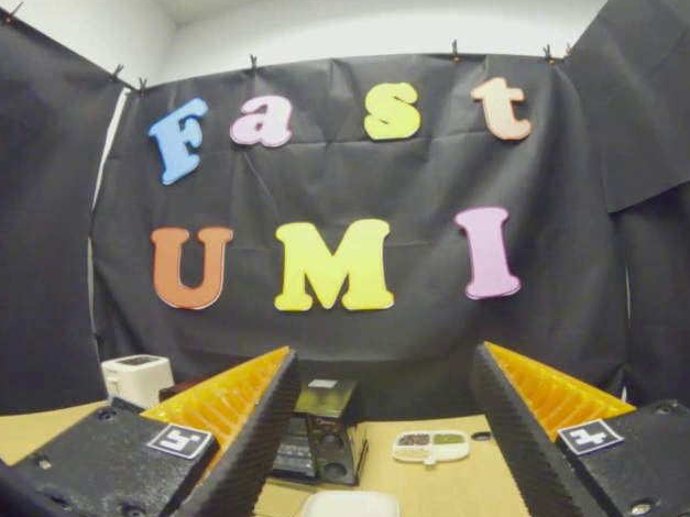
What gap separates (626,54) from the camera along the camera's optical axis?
2.030 feet

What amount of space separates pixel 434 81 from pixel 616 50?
70.7cm

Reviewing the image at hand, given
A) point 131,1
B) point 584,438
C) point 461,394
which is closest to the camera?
point 584,438

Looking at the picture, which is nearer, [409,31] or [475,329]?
[475,329]

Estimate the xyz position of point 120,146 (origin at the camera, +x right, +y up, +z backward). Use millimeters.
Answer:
(-941, 469, -1166)

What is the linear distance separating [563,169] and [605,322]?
58.5cm

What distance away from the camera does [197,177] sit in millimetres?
1161

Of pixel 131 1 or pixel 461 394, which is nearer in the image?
pixel 461 394

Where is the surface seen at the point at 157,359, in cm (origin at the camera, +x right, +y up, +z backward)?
(-55.7, -35.7, -90.6)

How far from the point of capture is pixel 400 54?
117.1 centimetres

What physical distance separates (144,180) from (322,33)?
1.350m

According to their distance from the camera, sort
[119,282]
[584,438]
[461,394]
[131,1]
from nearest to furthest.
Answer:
[584,438] < [461,394] < [119,282] < [131,1]

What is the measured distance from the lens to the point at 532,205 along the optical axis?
0.958 m

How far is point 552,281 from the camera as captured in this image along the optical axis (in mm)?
925

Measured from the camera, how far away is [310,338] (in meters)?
1.012

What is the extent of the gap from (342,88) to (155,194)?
2.735ft

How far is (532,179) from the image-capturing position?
3.180 feet

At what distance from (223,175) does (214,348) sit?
654mm

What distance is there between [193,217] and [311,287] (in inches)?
19.66

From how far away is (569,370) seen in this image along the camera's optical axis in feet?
2.780

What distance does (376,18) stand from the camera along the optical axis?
158.3 cm

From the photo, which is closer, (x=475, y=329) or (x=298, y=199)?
(x=475, y=329)

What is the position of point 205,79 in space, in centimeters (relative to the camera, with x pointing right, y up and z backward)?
(-60.5, 80.3, -120.0)
